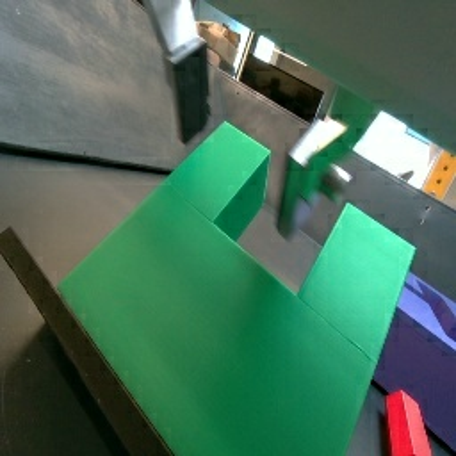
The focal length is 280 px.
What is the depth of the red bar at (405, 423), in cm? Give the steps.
Real span ≈ 2.1 cm
Endpoints: (389, 425), (423, 422)
Span in pixels = √((423 - 389)² + (425 - 422)²) = 34 px
Distance = focal length × real span / span in pixels = 280 × 2.1 / 34 = 17.3 cm
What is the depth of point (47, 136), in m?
0.25
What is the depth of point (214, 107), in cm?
57.9
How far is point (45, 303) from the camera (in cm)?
8.7
